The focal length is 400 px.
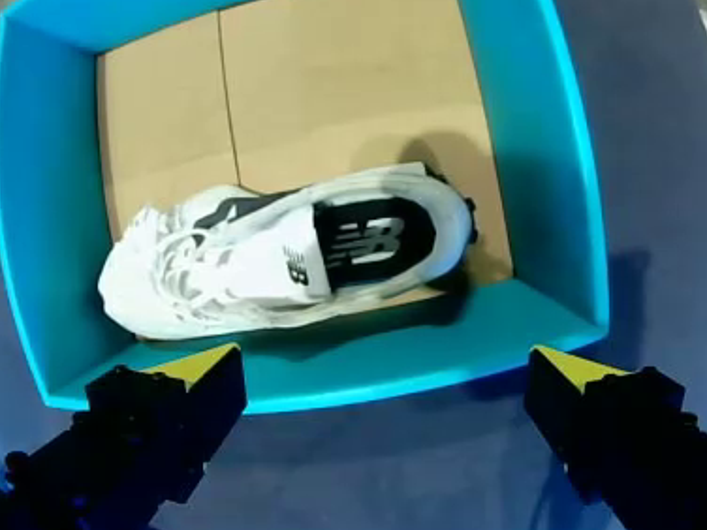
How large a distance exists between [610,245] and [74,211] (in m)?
0.48

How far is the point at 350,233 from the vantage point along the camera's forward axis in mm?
272

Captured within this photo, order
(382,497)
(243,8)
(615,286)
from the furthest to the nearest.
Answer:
(382,497)
(615,286)
(243,8)

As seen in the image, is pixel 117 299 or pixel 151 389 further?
pixel 117 299

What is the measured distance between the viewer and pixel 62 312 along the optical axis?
25.1 centimetres

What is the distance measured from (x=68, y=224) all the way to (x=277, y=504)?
34.5 cm

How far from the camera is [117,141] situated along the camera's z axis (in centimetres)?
31.3

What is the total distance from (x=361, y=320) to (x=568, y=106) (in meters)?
0.21

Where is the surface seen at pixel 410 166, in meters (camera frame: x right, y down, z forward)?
(0.045, -0.077, 0.301)

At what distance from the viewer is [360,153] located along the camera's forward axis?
1.007 ft

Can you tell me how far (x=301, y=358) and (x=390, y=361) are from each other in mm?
63

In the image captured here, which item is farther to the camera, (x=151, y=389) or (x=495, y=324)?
(x=495, y=324)

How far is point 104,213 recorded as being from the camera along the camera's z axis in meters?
0.32

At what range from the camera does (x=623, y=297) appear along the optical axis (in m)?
0.32

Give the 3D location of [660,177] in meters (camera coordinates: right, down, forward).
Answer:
(0.301, -0.076, 0.296)

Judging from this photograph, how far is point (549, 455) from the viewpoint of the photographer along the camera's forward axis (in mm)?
348

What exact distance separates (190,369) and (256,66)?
0.28 metres

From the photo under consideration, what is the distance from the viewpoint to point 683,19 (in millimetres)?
259

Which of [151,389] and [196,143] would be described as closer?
[151,389]

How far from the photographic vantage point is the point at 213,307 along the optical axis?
0.816 feet

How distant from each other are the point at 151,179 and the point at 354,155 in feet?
0.61

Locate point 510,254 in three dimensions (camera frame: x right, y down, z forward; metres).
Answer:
(0.130, -0.006, 0.313)

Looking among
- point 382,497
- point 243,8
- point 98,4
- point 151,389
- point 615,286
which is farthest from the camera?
point 382,497
